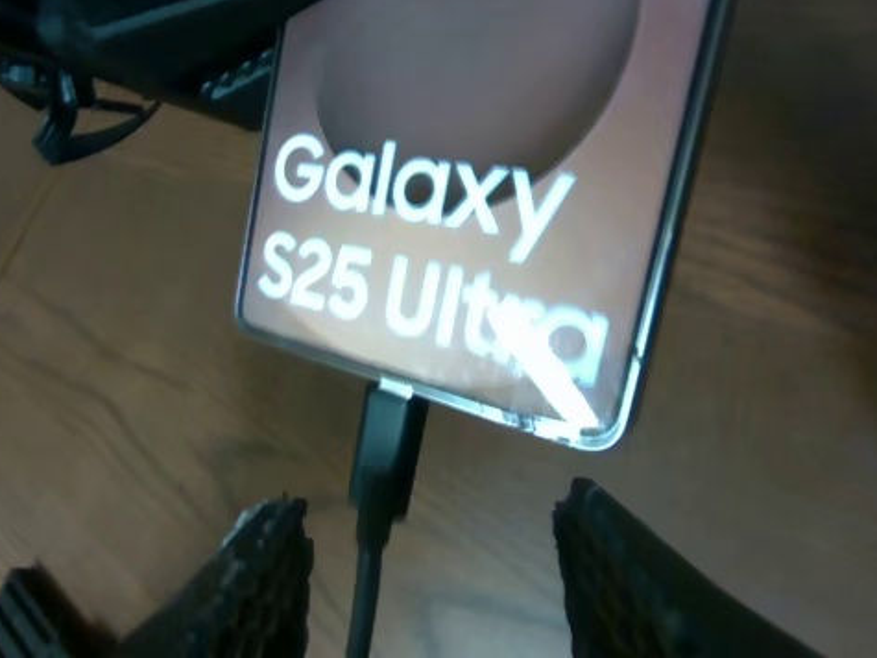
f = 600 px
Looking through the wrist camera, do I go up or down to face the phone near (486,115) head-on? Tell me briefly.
Up, in the image.

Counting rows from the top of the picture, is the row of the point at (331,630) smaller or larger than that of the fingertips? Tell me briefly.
The row number is larger for the point at (331,630).

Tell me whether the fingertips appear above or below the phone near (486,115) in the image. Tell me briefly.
In the image, the fingertips are below the phone near (486,115).

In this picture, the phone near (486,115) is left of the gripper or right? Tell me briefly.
Right.

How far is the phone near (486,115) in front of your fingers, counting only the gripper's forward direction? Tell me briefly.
2.3 cm in the pointing direction.

